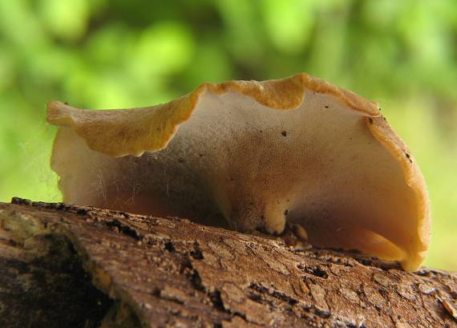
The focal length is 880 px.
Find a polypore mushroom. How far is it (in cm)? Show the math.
Pixel: (253, 164)
Edge pixels: (54, 141), (423, 186)
Apparent size = sqrt((423 - 54)**2 + (186 - 141)**2) = 372 px
Real size ~ 6.0 cm
Distance = focal length * real size / apparent size = 880 * 6.0 / 372 = 14.2 cm
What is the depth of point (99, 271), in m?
0.11
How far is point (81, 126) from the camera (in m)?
0.13
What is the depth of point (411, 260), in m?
0.14
